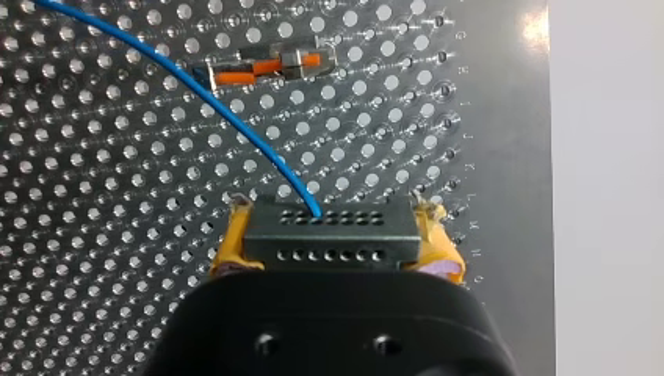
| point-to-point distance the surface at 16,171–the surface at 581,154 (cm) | 39.6 |
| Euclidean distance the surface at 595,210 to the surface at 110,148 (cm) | 34.4 |
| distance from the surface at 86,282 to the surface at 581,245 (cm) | 37.1 |
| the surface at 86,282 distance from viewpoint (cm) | 36.0 |
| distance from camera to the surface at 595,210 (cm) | 33.9 |
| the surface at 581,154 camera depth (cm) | 32.8 |
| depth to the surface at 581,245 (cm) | 34.7 |
